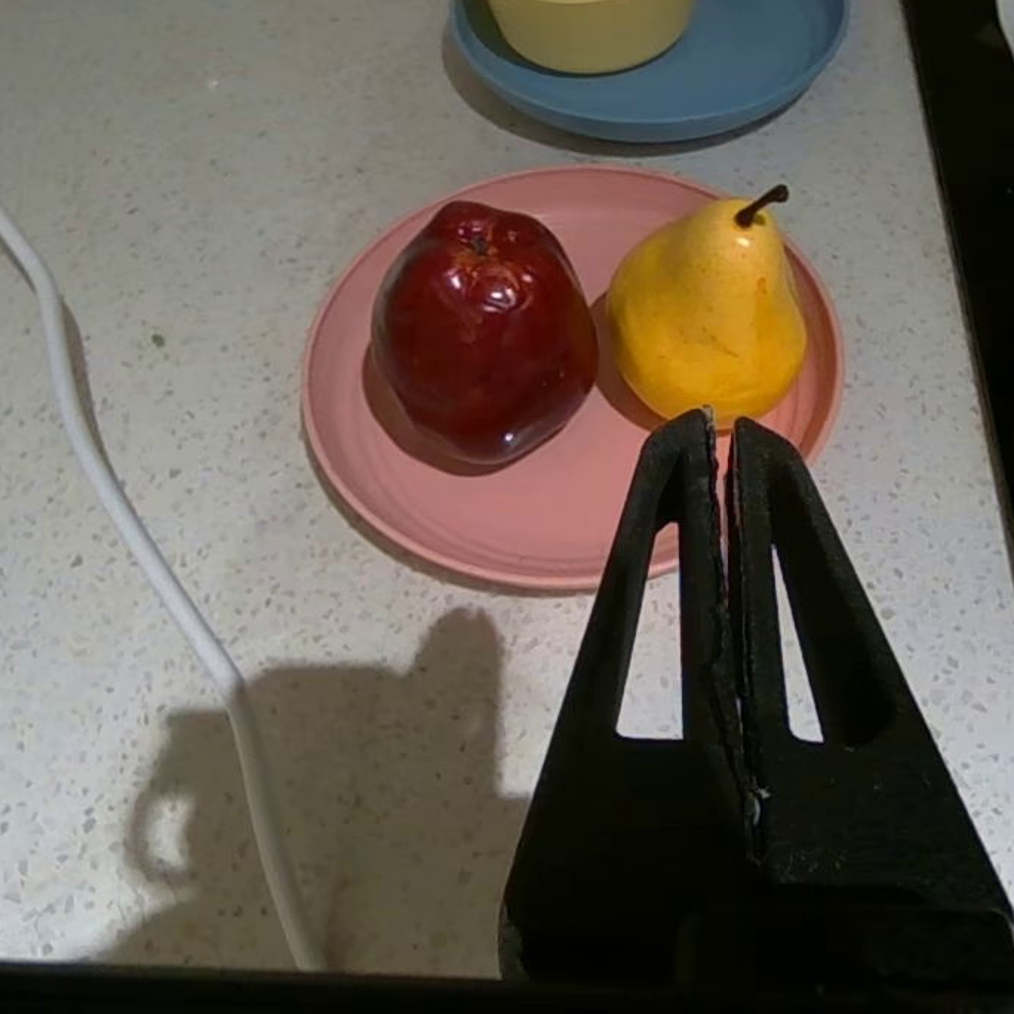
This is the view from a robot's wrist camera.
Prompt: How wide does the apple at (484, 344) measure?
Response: 7.0 cm wide.

